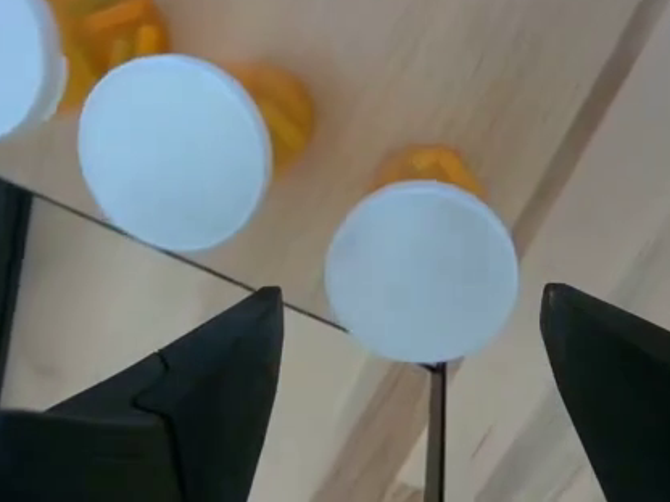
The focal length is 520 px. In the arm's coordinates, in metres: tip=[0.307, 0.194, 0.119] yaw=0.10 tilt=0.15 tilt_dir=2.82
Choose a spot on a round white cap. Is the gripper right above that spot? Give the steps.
Round white cap: at (174, 135)
Where the gripper would land: (415, 285)
Offset right in the image: about -0.055 m
Offset up in the image: about 0.034 m
Image right, in the arm's axes = (cos(yaw), sin(yaw)) = (cos(0.10), sin(0.10)) = (0.995, 0.100)
Image up, in the arm's axes = (-sin(yaw), cos(yaw)) = (-0.100, 0.995)
Move = offset right * image right + offset up * image up = -0.055 * (0.995, 0.100) + 0.034 * (-0.100, 0.995) = (-0.058, 0.028) m
Goal = tip + move = (0.307, 0.194) + (-0.058, 0.028) = (0.249, 0.222) m
Distance to move = sqrt((-0.058)^2 + 0.028^2) = 0.064 m
Lined up (within 0.02 m)? 0.064 >= 0.02, so no
